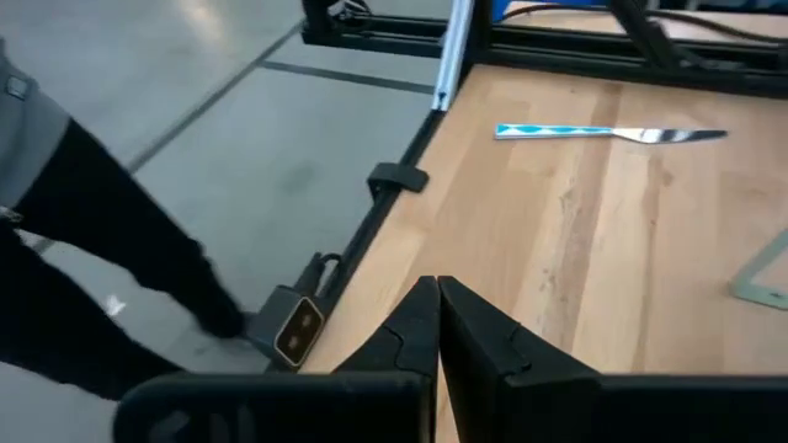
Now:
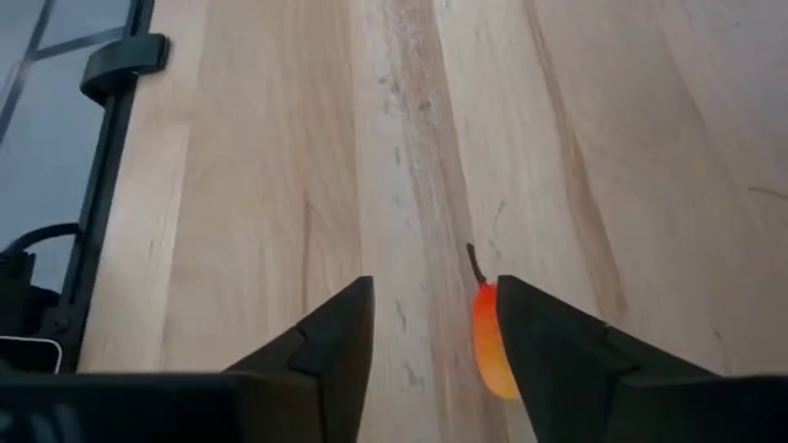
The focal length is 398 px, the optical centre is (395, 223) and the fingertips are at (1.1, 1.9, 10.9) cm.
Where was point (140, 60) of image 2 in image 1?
[409, 183]
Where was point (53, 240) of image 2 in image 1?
[331, 260]
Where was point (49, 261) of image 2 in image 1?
[326, 271]
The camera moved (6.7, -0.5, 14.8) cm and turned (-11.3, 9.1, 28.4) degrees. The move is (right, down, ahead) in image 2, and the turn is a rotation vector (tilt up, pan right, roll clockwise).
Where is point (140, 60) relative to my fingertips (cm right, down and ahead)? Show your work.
Same point in image 1: (409, 183)
Lens distortion: small
With the camera's turn undone = (409, 183) rotated by (11.3, -9.1, -28.4) degrees = (305, 117)
Shift in x = 305 - 140 = 165 px
Pixels from centre = 305 - 395 = -90 px
Depth = (focal length * move right - pixels from centre * move ahead) / shift = (398 * 6.7 - (-90) * 14.8) / 165 = (2666.6 - (-1332)) / 165 = 3998.6 / 165 = 24.2 cm
Right of the camera: about -15.7 cm
Down from the camera: about -10.1 cm
From the fingertips = (right, down, depth) - fingertips = (-15.7, -10.1, 24.2) - (1.1, 1.9, 10.9) = (-16.8, -12.0, 13.3) cm
Between the fingers? no
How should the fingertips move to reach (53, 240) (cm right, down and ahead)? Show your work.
Same point in image 1: (331, 260)
Lens distortion: small
With the camera's turn undone = (331, 260) rotated by (11.3, -9.1, -28.4) degrees = (274, 227)
Shift in x = 274 - 53 = 221 px
Pixels from centre = 274 - 395 = -121 px
Depth = (focal length * move right - pixels from centre * move ahead) / shift = (398 * 6.7 - (-121) * 14.8) / 221 = (2666.6 - (-1790.8)) / 221 = 4457.4 / 221 = 20.2 cm
Right of the camera: about -17.6 cm
Down from the camera: about 0.9 cm
From the fingertips = (right, down, depth) - fingertips = (-17.6, 0.9, 20.2) - (1.1, 1.9, 10.9) = (-18.7, -1.0, 9.3) cm
Between the fingers? no
